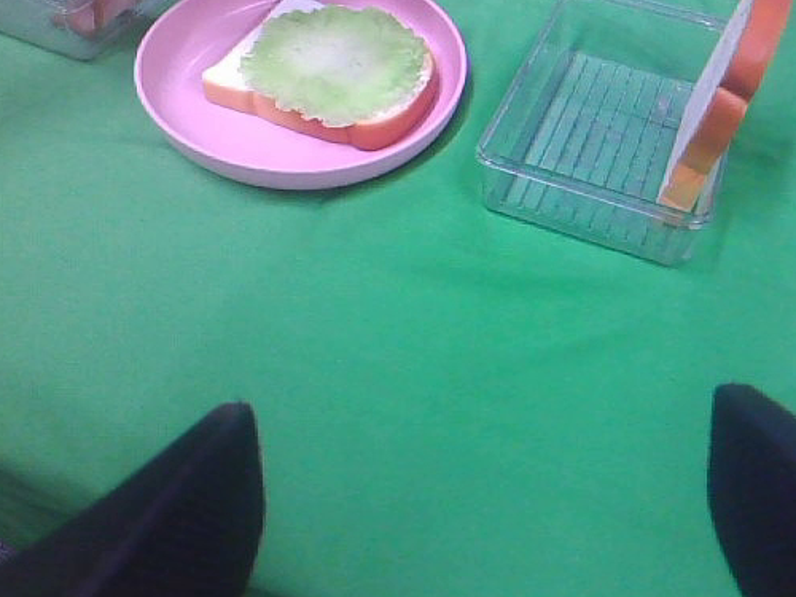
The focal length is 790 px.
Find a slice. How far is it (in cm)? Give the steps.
Pixel: (335, 72)
Endpoints: (242, 38), (430, 101)
Size in the image = √((430 - 242)² + (101 - 38)²) = 198 px
Physical size ≈ 13.4 cm
Distance from the camera = focal length · physical size / size in the image = 790 · 13.4 / 198 = 53.5 cm
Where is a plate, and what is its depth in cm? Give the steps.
Pixel: (242, 147)
Endpoints: (136, 77), (465, 77)
Size in the image = 465 - 136 = 329 px
Physical size ≈ 20.2 cm
Distance from the camera = focal length · physical size / size in the image = 790 · 20.2 / 329 = 48.5 cm
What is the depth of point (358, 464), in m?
0.364
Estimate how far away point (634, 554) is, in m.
0.344
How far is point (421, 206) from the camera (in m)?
0.469
